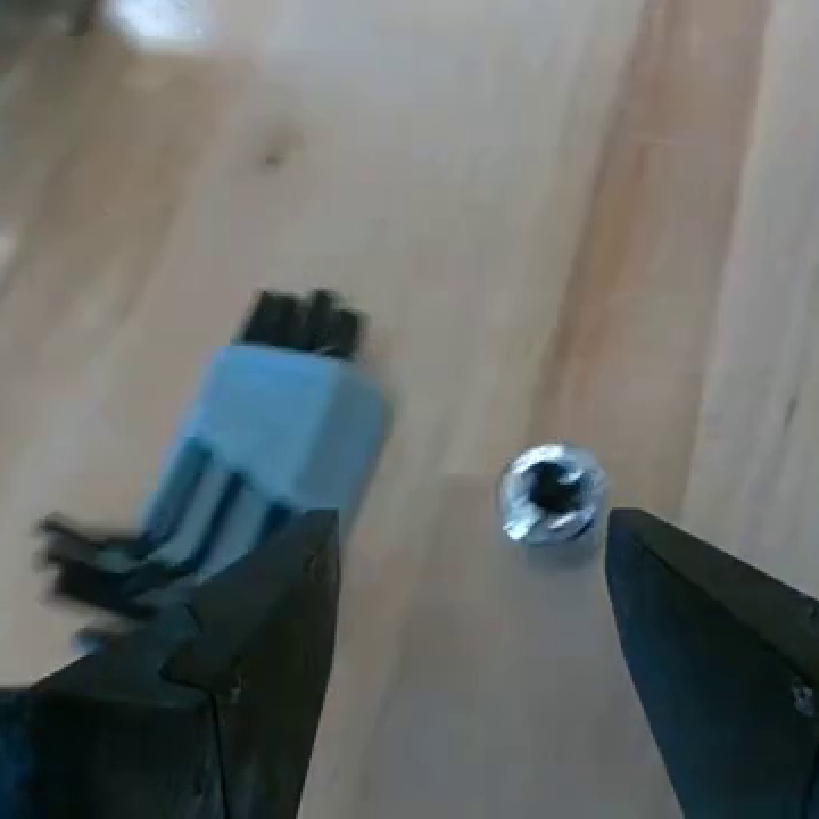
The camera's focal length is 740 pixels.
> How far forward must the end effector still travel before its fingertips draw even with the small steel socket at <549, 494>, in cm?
1.1 centimeters.
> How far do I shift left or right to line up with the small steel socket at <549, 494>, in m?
Right by 0.011 meters.
